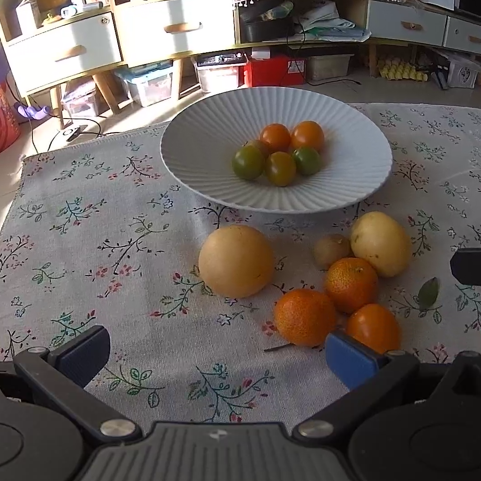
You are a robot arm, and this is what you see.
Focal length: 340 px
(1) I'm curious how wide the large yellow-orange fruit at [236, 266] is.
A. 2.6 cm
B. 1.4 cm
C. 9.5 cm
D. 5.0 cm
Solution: D. 5.0 cm
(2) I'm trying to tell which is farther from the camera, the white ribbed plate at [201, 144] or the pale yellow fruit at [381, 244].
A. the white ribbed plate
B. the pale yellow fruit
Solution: A. the white ribbed plate
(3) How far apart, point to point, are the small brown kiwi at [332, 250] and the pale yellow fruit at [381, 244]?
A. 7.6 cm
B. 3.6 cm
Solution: B. 3.6 cm
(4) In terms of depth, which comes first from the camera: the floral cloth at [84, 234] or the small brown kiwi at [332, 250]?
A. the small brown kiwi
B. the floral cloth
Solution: A. the small brown kiwi
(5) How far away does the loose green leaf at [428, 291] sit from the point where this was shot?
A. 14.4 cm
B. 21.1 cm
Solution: B. 21.1 cm
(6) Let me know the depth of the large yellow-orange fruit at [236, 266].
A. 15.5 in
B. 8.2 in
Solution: B. 8.2 in
